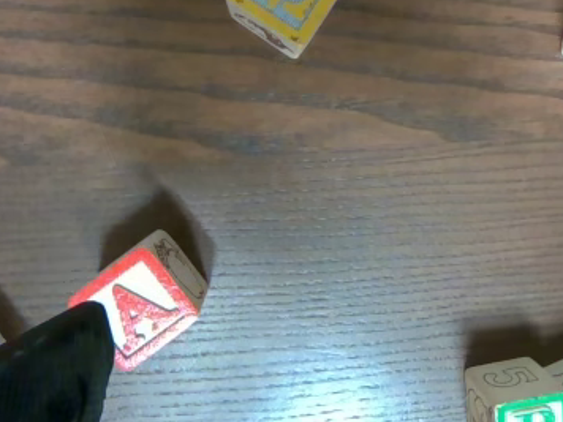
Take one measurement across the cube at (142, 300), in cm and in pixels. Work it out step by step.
Physical size ~ 3.1 cm
Edges: (112, 261), (172, 339)
Size in pixels = sqrt((172 - 112)**2 + (339 - 261)**2) = 98 px
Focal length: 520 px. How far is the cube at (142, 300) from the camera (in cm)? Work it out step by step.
Depth = focal length * physical size / size in pixels = 520 * 3.1 / 98 = 16.4 cm
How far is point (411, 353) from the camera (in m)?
0.209
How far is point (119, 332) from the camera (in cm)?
16.1
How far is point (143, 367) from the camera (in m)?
0.192
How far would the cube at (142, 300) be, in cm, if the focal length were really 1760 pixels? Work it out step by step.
Depth = focal length * physical size / size in pixels = 1760 * 3.1 / 98 = 55.7 cm
